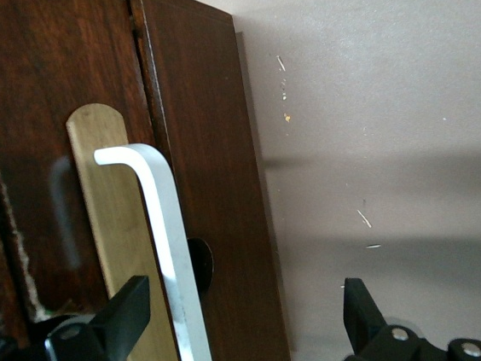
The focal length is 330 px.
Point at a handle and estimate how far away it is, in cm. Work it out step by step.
Location: (165, 233)
Edge pixels: (124, 146), (207, 338)
Size in pixels = sqrt((207 - 124)^2 + (338 - 146)^2) = 209 px
Actual size: about 9.9 cm
Depth = focal length * actual size / size in pixels = 330 * 9.9 / 209 = 15.6 cm
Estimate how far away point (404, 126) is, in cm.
23.9
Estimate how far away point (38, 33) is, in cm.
14.0
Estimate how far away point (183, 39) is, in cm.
21.7
